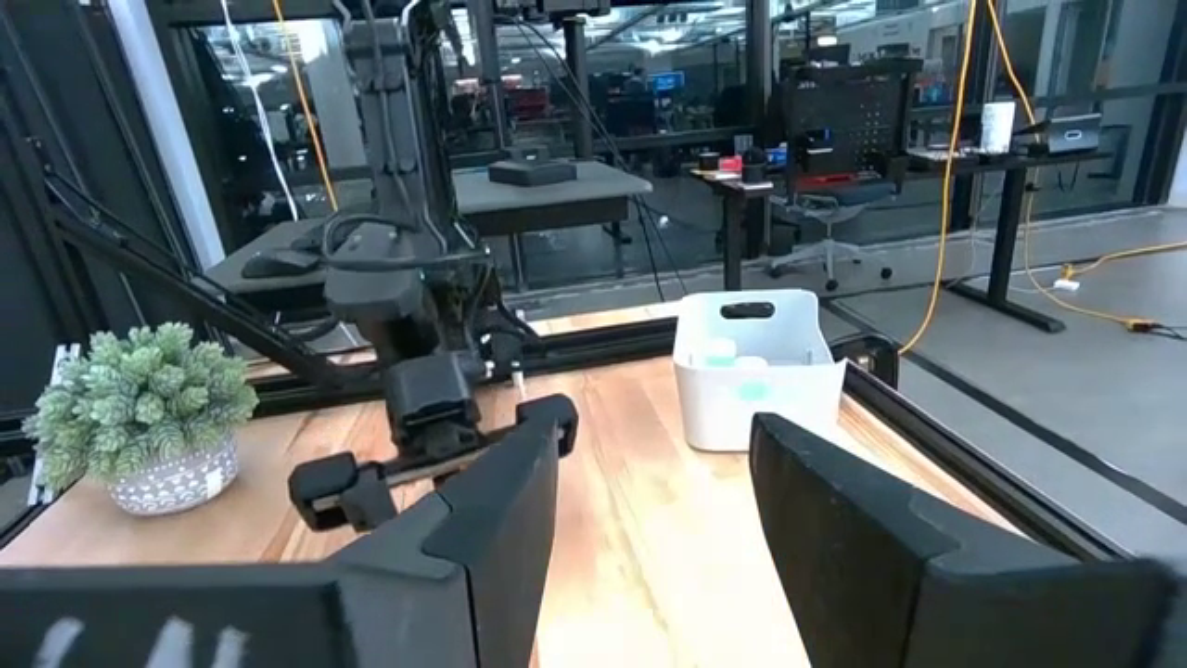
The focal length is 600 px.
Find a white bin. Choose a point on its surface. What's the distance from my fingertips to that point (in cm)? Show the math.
Where the fingertips would meet: at (665, 437), depth: about 10.9 cm
White bin: at (735, 388), depth: about 48.1 cm
Ahead = object depth - fingertip depth = 48.1 - 10.9 = 37.2 cm
Right of the fingertips: about 9.2 cm
Down from the fingertips: about 2.4 cm
Total distance = sqrt(ahead^2 + right^2 + down^2) = sqrt(37.2^2 + 9.2^2 + 2.4^2) = 38.4 cm
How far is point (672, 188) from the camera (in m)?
3.590
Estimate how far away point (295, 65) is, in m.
3.185
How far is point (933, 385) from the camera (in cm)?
232.9
